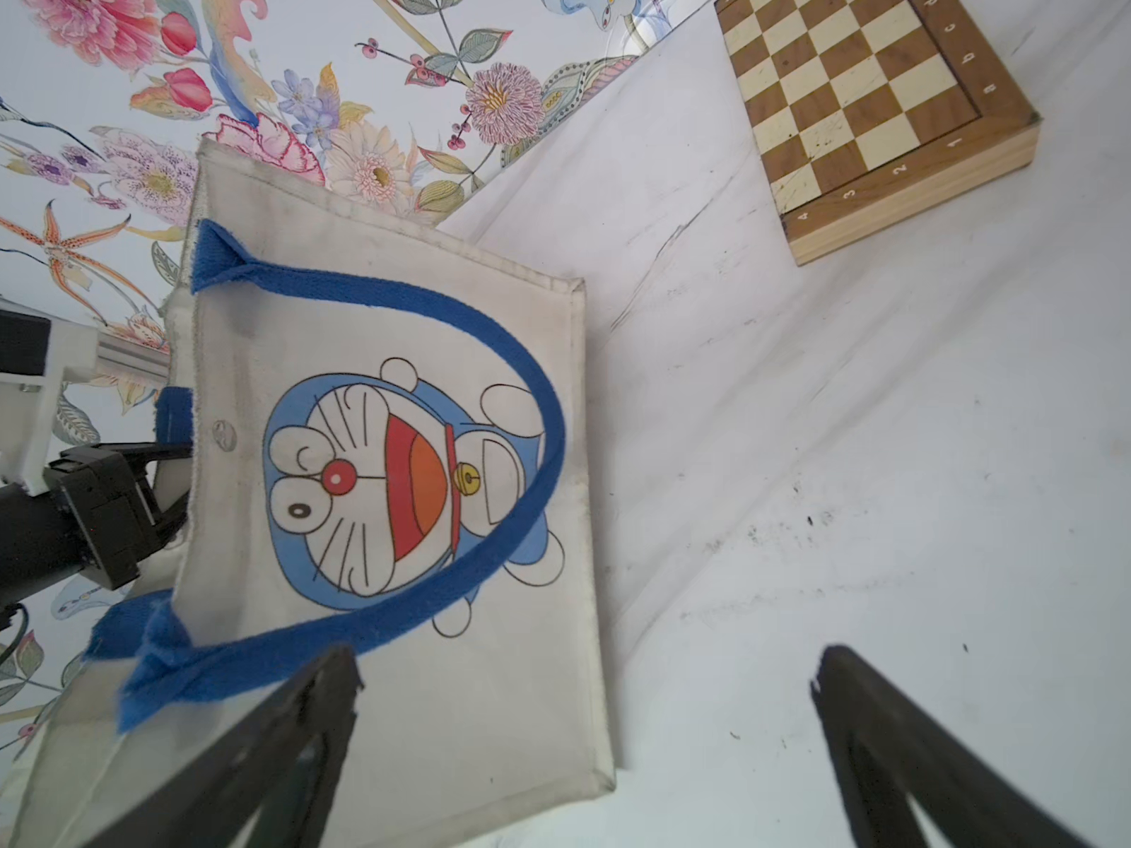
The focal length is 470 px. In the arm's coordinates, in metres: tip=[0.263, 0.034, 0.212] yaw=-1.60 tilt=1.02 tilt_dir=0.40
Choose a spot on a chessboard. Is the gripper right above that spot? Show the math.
Chessboard: pixel (889, 110)
Where the gripper would land: (803, 653)
Error right in the picture ≈ 0.102 m
Error up in the picture ≈ 0.270 m
Picture right, in the arm's axes = (cos(yaw), sin(yaw)) = (cos(-1.60), sin(-1.60)) = (-0.029, -1.000)
Picture up, in the arm's axes = (-sin(yaw), cos(yaw)) = (1.000, -0.029)
Move = error right × picture right + error up × picture up = 0.102 × (-0.029, -1.000) + 0.270 × (1.000, -0.029) = (0.267, -0.110) m
New position = tip + move = (0.263, 0.034) + (0.267, -0.110) = (0.530, -0.076) m
Distance to move = √(0.267² + (-0.110)²) = 0.289 m
Lined up (within 0.02 m)? 0.289 ≥ 0.02, so no
